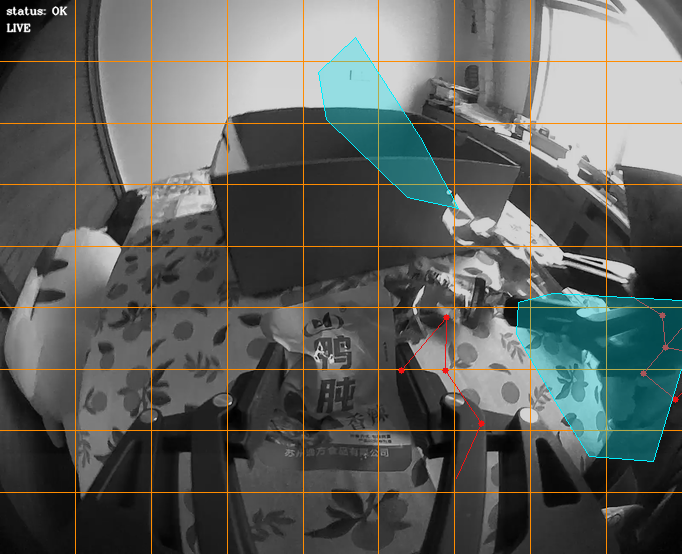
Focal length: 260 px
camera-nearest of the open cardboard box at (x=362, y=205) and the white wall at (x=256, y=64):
open cardboard box
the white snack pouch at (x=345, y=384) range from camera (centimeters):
10.7
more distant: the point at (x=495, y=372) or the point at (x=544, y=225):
point at (x=544, y=225)
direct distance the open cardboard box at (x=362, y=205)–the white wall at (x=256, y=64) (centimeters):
183.7
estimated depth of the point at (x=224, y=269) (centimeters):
25.6
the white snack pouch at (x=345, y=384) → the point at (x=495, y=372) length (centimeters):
16.0
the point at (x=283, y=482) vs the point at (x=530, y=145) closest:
point at (x=283, y=482)
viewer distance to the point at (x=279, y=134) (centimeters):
33.2
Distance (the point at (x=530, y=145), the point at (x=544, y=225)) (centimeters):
59.6
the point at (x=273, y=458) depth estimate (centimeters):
8.6
